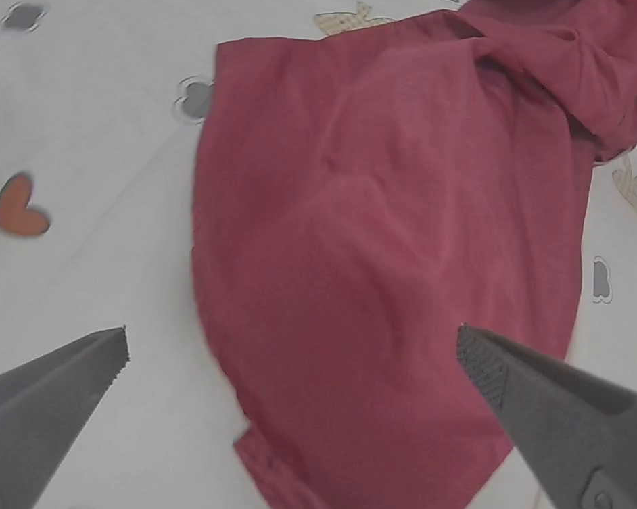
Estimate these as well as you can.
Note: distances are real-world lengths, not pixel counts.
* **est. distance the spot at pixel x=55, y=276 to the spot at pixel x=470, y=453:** 25.1 centimetres
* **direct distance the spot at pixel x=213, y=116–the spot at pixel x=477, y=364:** 20.3 centimetres
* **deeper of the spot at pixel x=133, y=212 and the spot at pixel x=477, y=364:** the spot at pixel x=133, y=212
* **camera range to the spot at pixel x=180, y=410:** 17.4 centimetres
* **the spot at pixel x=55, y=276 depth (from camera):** 16.8 centimetres
